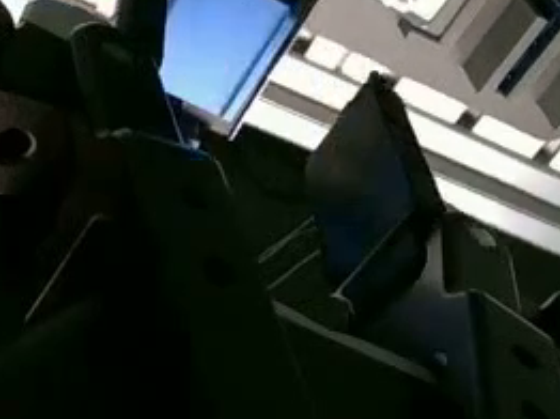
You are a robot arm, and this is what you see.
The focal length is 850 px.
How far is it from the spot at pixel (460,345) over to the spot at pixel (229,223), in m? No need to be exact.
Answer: approximately 0.03 meters
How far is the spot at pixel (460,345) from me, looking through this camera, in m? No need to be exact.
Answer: approximately 0.10 meters
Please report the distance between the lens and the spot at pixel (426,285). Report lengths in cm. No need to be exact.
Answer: approximately 12 centimeters
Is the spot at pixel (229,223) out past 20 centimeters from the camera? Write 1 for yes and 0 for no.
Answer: 0
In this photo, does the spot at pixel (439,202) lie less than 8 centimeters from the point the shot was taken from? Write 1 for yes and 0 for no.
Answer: 0
